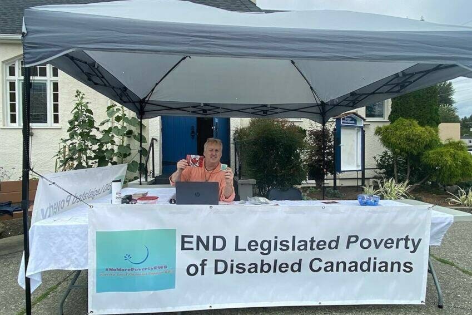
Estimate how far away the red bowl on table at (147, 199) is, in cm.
282.4
